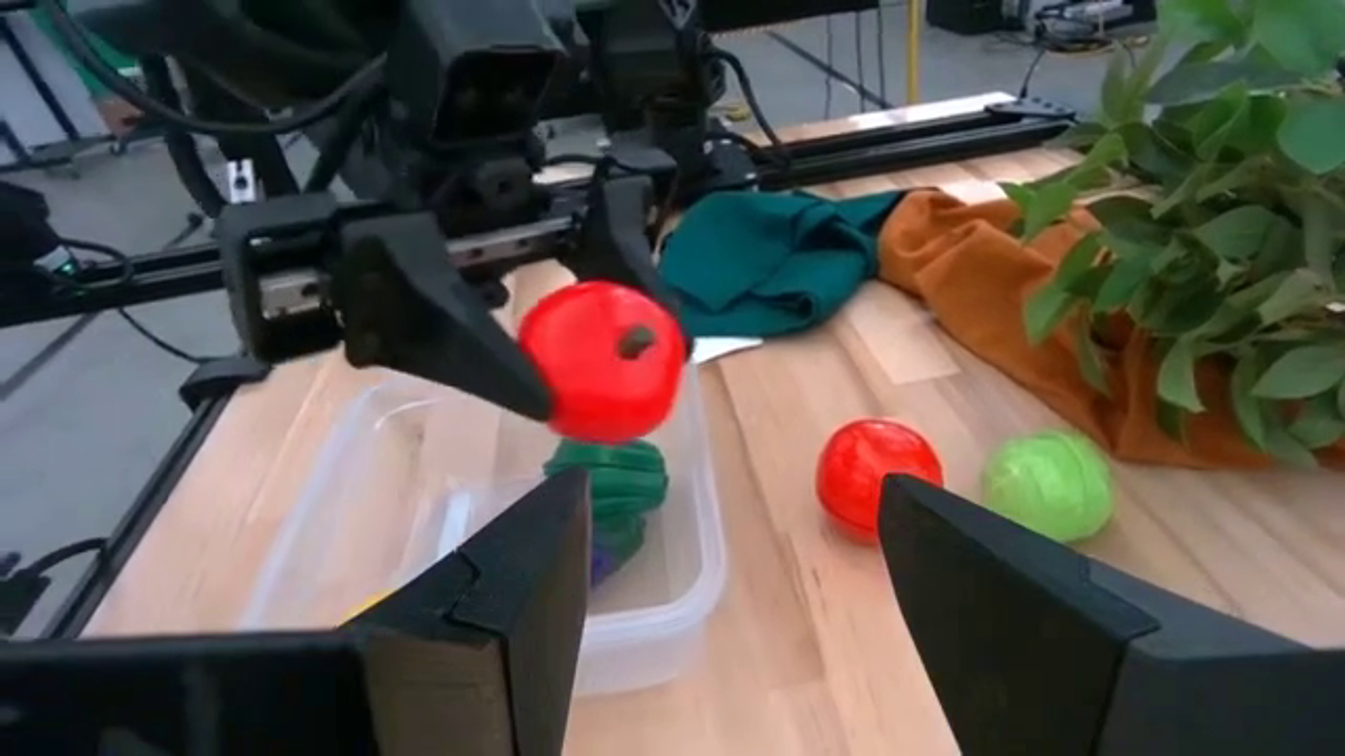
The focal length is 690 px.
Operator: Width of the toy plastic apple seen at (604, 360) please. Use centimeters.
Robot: 4.8 cm
